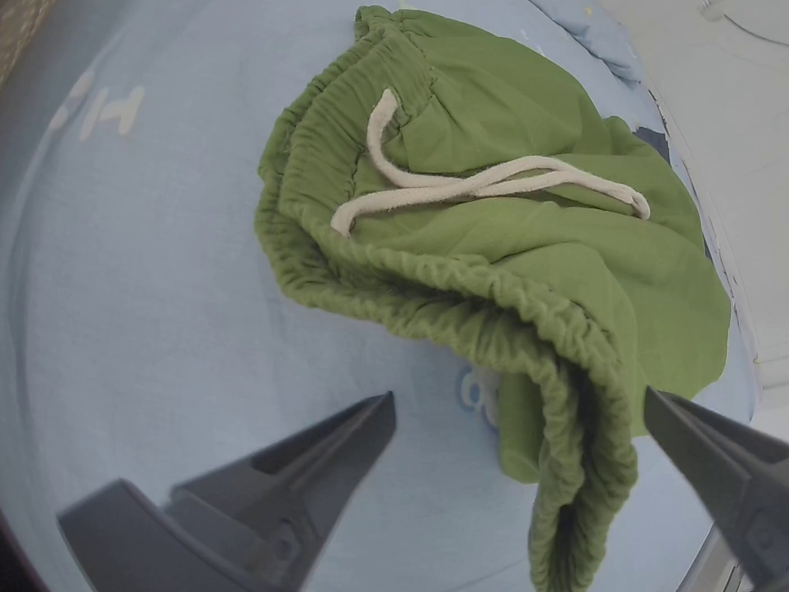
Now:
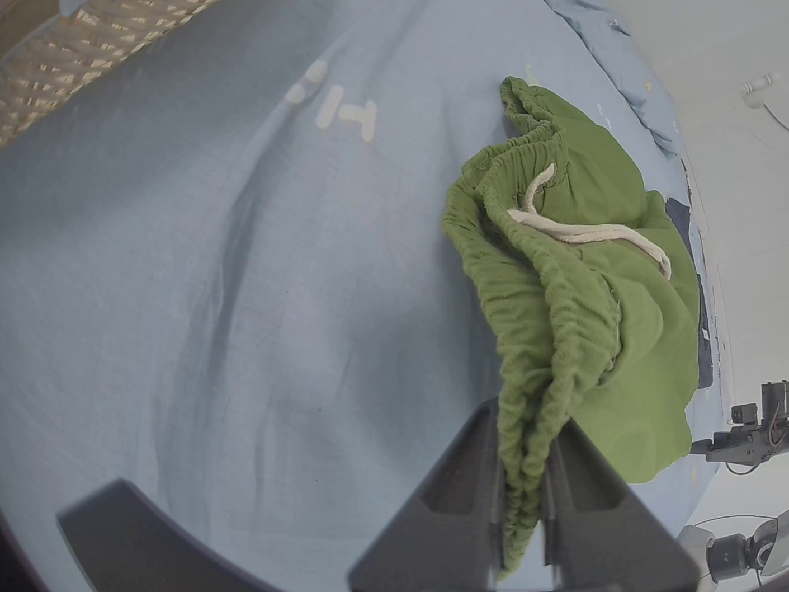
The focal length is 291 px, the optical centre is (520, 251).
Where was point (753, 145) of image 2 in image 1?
[722, 59]
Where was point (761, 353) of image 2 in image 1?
[776, 279]
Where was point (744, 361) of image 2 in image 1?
[758, 291]
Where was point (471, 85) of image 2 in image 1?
[292, 26]
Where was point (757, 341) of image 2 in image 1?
[769, 267]
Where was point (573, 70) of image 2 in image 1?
out of view
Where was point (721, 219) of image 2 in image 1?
[704, 144]
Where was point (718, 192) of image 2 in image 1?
[695, 116]
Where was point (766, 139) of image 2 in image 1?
[735, 50]
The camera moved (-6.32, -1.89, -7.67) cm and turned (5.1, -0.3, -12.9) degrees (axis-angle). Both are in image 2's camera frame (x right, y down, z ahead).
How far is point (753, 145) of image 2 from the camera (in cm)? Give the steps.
Same point in image 1: (722, 59)
Lens distortion: too large to triangulate
Estimated depth ≈ 91.9 cm
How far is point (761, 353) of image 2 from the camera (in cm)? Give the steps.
Same point in image 1: (776, 279)
Lens distortion: too large to triangulate
Estimated depth ≈ 70.4 cm
